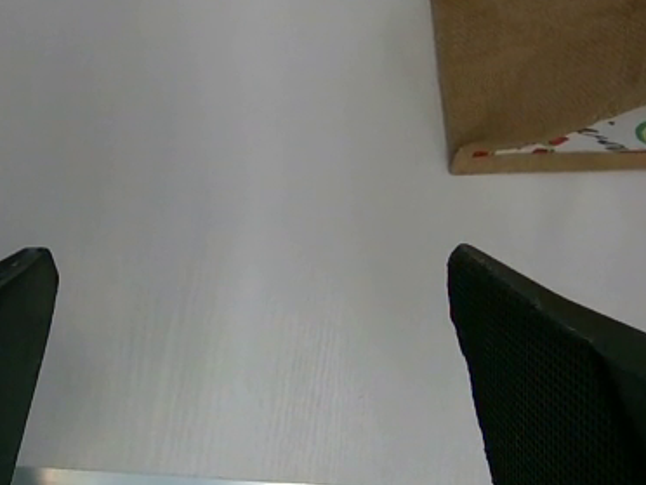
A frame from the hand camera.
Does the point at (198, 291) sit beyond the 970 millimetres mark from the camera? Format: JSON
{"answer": false}
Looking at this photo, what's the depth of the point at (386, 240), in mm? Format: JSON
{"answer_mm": 442}
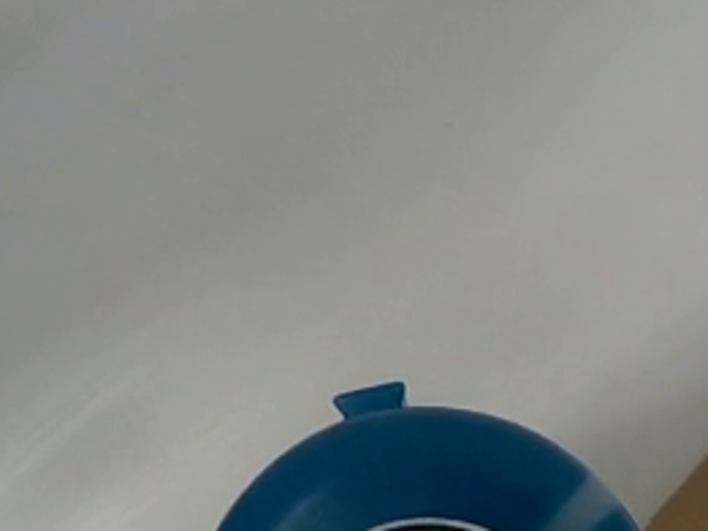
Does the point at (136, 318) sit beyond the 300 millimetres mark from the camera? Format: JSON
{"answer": true}
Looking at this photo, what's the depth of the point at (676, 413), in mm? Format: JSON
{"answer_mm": 403}
